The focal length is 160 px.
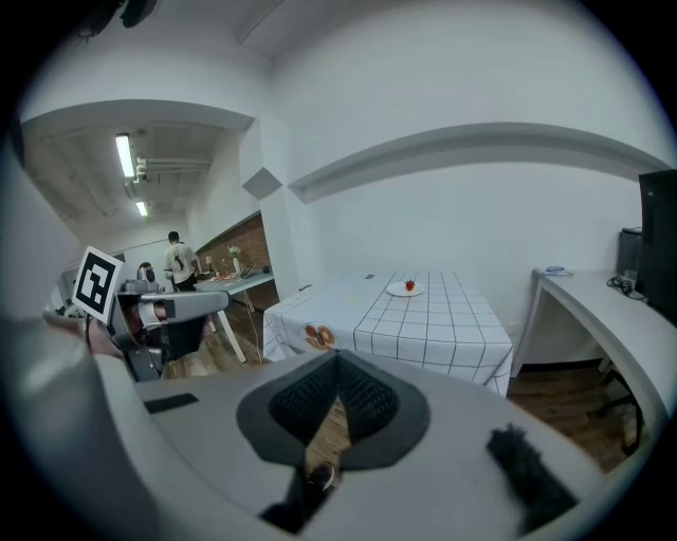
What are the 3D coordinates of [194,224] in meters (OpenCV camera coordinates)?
(-3.996, -1.241, 3.398)

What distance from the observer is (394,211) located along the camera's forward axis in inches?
35.50

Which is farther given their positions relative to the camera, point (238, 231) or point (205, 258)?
point (205, 258)

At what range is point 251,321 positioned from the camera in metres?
2.055

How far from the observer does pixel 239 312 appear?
2.447 meters

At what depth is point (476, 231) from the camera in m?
0.677

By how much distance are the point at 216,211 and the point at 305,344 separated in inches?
111.36

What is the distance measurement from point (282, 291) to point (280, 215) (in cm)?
68.6

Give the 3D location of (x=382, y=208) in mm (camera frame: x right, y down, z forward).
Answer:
(265, -378, 935)

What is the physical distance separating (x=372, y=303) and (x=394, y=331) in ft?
0.593

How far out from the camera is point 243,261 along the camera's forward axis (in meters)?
2.173

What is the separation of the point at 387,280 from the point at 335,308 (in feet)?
1.112

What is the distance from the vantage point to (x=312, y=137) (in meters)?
0.899

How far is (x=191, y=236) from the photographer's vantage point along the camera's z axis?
3.831 m

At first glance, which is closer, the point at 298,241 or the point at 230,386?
the point at 230,386

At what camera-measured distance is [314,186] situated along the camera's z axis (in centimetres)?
116.5

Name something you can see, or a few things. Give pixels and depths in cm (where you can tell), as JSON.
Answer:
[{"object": "strawberry", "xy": [409, 284], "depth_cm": 61.4}, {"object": "person", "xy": [177, 260]}]

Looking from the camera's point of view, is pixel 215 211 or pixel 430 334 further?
pixel 215 211
